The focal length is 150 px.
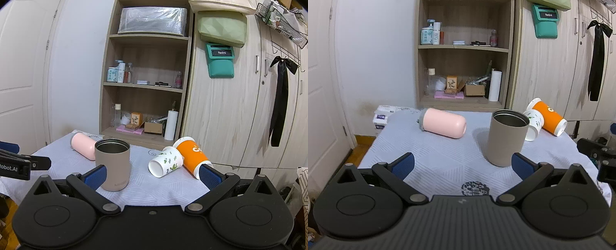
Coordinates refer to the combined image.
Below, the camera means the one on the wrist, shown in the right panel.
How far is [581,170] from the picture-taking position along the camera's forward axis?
7.1 centimetres

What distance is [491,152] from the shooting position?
301mm

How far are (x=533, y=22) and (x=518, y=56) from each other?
202 mm

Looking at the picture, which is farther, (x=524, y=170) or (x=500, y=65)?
(x=500, y=65)

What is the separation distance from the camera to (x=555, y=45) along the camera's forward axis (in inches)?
23.62

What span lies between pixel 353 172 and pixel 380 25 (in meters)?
1.25

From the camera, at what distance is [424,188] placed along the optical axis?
0.817 feet

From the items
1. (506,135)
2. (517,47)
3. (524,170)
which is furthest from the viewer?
(517,47)

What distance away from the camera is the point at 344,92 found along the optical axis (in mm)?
1085

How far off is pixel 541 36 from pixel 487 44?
41.3 cm

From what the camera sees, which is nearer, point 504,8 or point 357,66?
point 504,8

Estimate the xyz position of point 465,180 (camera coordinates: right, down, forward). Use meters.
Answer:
(0.007, 0.104, 0.272)

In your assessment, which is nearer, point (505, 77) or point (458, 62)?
point (505, 77)

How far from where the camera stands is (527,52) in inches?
24.83

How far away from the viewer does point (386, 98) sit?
1158mm

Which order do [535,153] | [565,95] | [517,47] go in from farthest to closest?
1. [565,95]
2. [517,47]
3. [535,153]

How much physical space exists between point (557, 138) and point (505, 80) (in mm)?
466

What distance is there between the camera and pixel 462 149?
35.8cm

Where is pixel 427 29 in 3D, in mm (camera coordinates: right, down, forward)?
(-173, -474, 634)

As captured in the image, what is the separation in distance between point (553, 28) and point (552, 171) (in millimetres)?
779

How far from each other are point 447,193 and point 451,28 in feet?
3.19

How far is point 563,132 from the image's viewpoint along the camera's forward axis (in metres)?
0.44

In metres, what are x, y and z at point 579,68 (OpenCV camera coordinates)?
(0.696, -0.326, 0.650)
